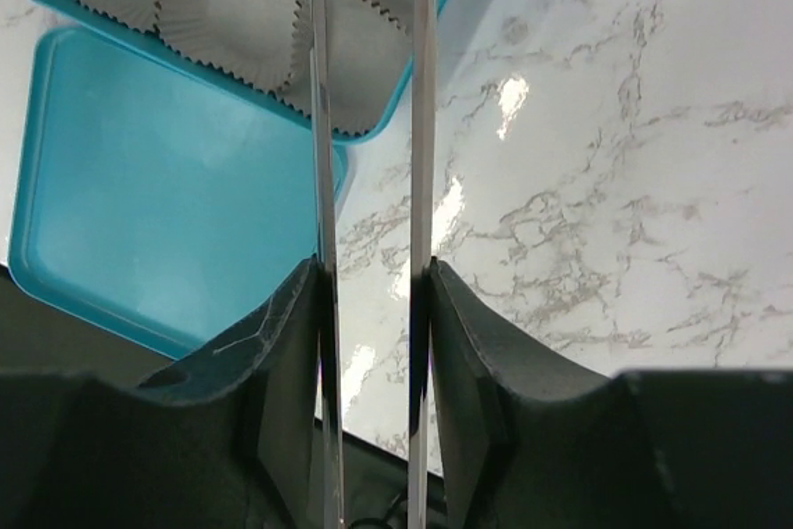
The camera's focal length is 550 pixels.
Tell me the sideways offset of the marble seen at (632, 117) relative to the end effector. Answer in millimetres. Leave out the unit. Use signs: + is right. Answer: 130
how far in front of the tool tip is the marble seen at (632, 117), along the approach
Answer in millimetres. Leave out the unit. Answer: 126
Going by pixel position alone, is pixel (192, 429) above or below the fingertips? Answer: below
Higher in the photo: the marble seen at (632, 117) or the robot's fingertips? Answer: the marble seen at (632, 117)
